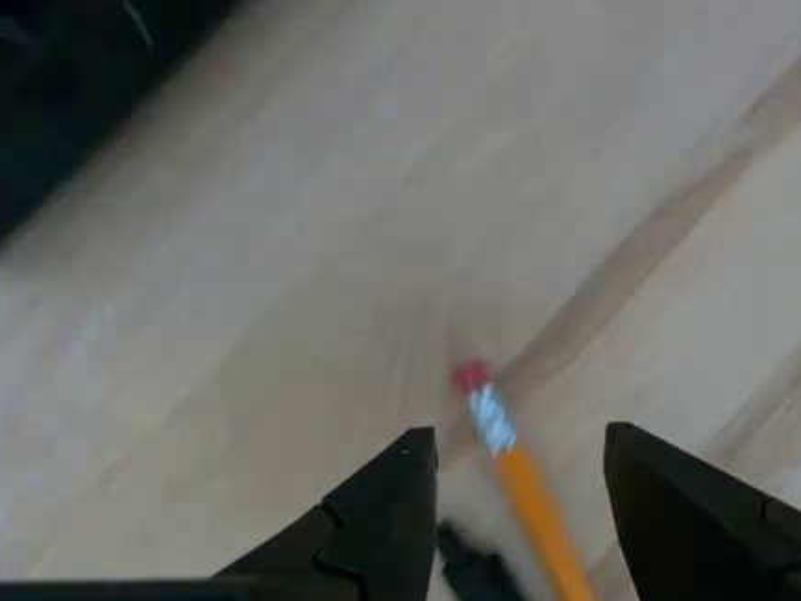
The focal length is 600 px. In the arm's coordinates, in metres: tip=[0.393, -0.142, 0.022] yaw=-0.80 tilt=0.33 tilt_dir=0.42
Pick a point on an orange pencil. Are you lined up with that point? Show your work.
Orange pencil: pixel (511, 490)
Going straight down, the gripper lands at: (493, 419)
Offset right in the picture: about 0.004 m
Offset up in the picture: about -0.016 m
Picture right, in the arm's axes = (cos(yaw), sin(yaw)) = (cos(-0.80), sin(-0.80)) = (0.697, -0.717)
Picture up, in the arm's axes = (-sin(yaw), cos(yaw)) = (0.717, 0.697)
Move = offset right * picture right + offset up * picture up = 0.004 * (0.697, -0.717) + (-0.016) * (0.717, 0.697) = (-0.009, -0.014) m
Goal = tip + move = (0.393, -0.142) + (-0.009, -0.014) = (0.384, -0.156) m
Distance to move = sqrt((-0.009)^2 + (-0.014)^2) = 0.017 m
Lined up (within 0.02 m)? 0.017 < 0.02, so yes
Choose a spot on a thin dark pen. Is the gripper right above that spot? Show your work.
Thin dark pen: pixel (485, 574)
Going straight down, the gripper lands at: (493, 419)
Offset right in the picture: about -0.002 m
Offset up in the picture: about -0.035 m
Picture right, in the arm's axes = (cos(yaw), sin(yaw)) = (cos(-0.80), sin(-0.80)) = (0.697, -0.717)
Picture up, in the arm's axes = (-sin(yaw), cos(yaw)) = (0.717, 0.697)
Move = offset right * picture right + offset up * picture up = -0.002 * (0.697, -0.717) + (-0.035) * (0.717, 0.697) = (-0.026, -0.023) m
Goal = tip + move = (0.393, -0.142) + (-0.026, -0.023) = (0.367, -0.165) m
Distance to move = sqrt((-0.026)^2 + (-0.023)^2) = 0.035 m
Lined up (within 0.02 m)? 0.035 >= 0.02, so no
